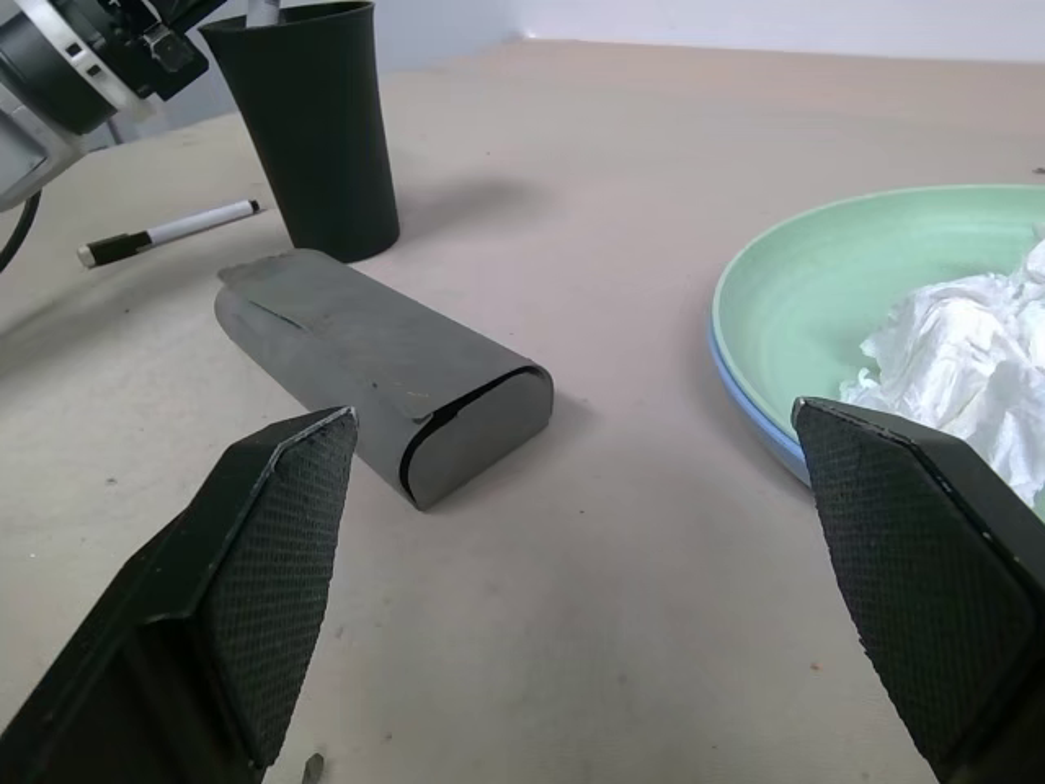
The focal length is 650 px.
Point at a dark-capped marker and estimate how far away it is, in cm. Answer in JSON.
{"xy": [172, 227], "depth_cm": 40.9}
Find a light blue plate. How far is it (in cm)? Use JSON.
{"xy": [738, 387], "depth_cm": 18.4}
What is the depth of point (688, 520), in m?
0.18
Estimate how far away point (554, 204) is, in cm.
38.7
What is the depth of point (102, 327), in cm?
33.2
